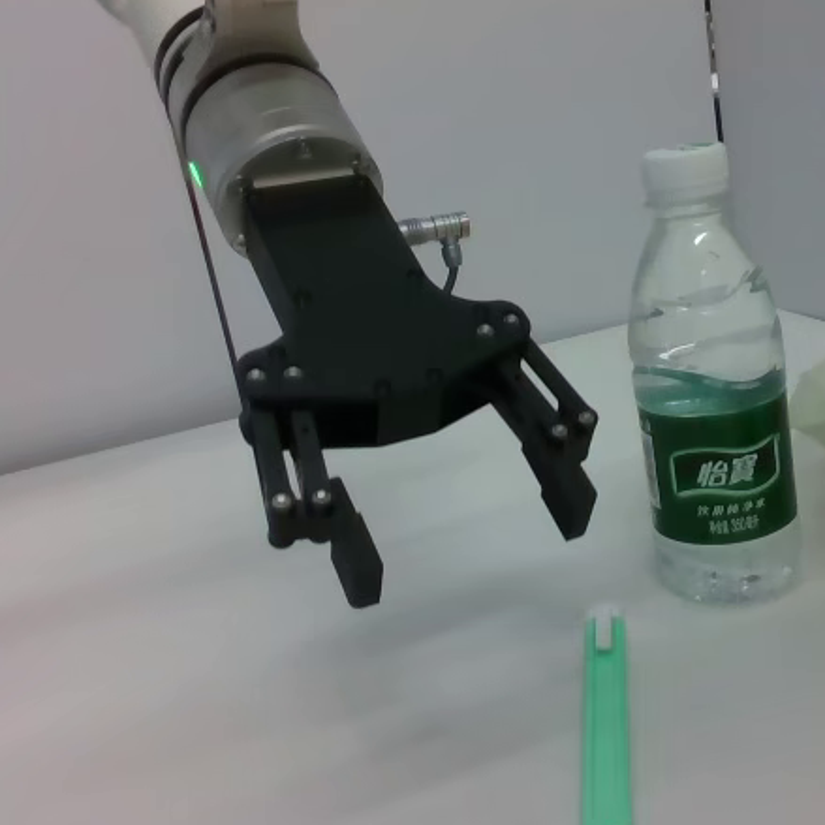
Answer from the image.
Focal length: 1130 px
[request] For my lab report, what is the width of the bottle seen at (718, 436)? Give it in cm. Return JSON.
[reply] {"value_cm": 5.8}
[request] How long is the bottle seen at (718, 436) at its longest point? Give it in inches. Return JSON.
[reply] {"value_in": 7.0}
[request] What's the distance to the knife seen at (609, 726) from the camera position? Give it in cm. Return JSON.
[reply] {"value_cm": 37.2}
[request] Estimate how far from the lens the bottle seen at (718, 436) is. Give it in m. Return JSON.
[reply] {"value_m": 0.428}
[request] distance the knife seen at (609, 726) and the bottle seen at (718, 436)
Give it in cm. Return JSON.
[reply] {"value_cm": 11.6}
